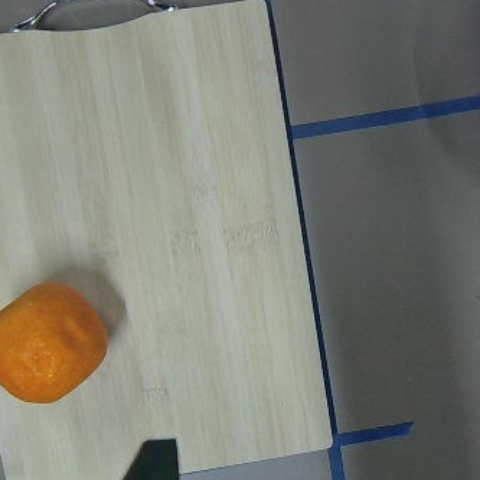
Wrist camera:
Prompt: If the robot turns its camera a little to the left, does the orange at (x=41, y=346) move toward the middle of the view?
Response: yes

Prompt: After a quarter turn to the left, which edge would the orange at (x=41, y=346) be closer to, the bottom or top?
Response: bottom

